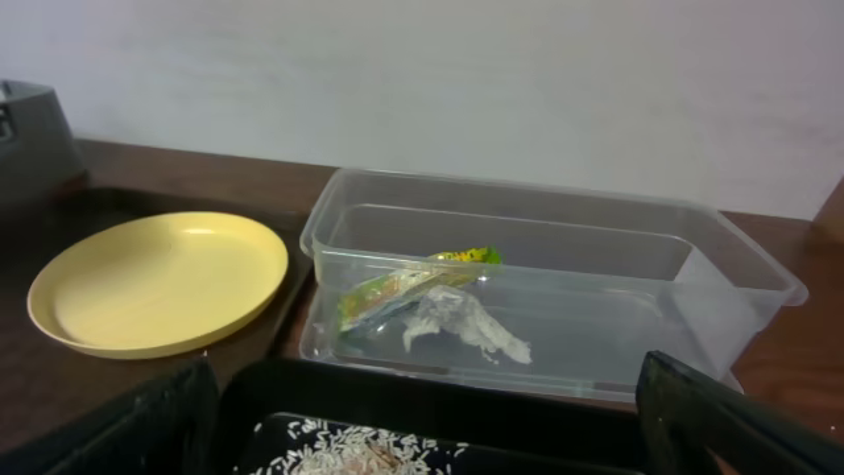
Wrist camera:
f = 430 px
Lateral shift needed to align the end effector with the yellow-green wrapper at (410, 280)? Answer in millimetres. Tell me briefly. Estimate: 6 mm to the left.
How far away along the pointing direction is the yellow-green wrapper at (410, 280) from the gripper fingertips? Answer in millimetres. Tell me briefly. 170 mm along the approach axis.
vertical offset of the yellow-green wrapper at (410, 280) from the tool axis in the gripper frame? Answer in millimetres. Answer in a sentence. It's 71 mm down in the gripper's frame.
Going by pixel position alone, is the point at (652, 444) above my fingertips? No.
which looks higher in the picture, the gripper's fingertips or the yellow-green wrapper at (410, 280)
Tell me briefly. In the picture, the yellow-green wrapper at (410, 280) appears higher than the gripper's fingertips.
